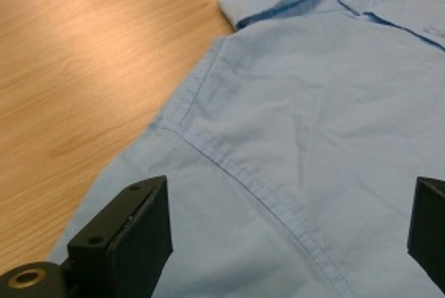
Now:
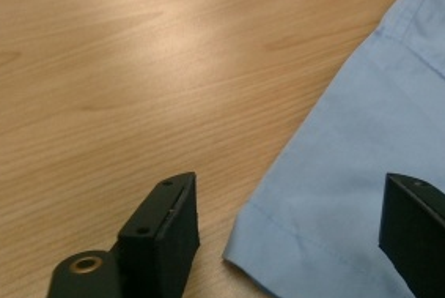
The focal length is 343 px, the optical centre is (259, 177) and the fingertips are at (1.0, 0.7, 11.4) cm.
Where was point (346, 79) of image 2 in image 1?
[109, 180]
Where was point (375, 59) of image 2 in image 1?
[139, 159]
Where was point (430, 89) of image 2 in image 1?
[196, 181]
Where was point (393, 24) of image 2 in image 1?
[173, 110]
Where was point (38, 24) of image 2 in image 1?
out of view
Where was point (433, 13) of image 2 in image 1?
[215, 90]
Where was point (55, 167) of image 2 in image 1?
out of view
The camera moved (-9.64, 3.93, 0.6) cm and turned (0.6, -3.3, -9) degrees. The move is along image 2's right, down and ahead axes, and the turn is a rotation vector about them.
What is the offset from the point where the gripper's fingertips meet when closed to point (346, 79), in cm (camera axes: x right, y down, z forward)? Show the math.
Match in image 1: (109, 180)
Lens distortion: small
Without the rotation = (109, 180) rotated by (-0.6, 3.3, 9) degrees = (133, 162)
Parallax in x = 133 - 346 = -213 px
Pixels from centre = 133 - 259 = -126 px
Depth = (focal length × move right - pixels from centre × move ahead) / parallax = (343 × (-9.64) - (-126) × 0.6) / (-213) = (-3306.52 - (-75.6)) / (-213) = -3230.92 / (-213) = 15.2 cm
Right of the camera = (x - centre x) × depth / focal length = (346 - 259) × 15.2 / 343 = 3.9 cm
Down from the camera = (y - centre y) × depth / focal length = (79 - 177) × 15.2 / 343 = -4.3 cm
From the fingertips = (right, down, depth) - fingertips = (3.9, -4.3, 15.2) - (1.0, 0.7, 11.4) = (2.9, -5.0, 3.8) cm
Between the fingers? no
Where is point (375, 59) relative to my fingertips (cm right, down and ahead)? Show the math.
Match in image 1: (139, 159)
Lens distortion: small
Without the rotation = (139, 159) rotated by (-0.6, 3.3, 9) degrees = (165, 146)
Parallax in x = 165 - 375 = -210 px
Pixels from centre = 165 - 259 = -94 px
Depth = (focal length × move right - pixels from centre × move ahead) / parallax = (343 × (-9.64) - (-94) × 0.6) / (-210) = (-3306.52 - (-56.4)) / (-210) = -3250.12 / (-210) = 15.5 cm
Right of the camera = (x - centre x) × depth / focal length = (375 - 259) × 15.5 / 343 = 5.2 cm
Down from the camera = (y - centre y) × depth / focal length = (59 - 177) × 15.5 / 343 = -5.3 cm
From the fingertips = (right, down, depth) - fingertips = (5.2, -5.3, 15.5) - (1.0, 0.7, 11.4) = (4.2, -6.0, 4.1) cm
Between the fingers? no
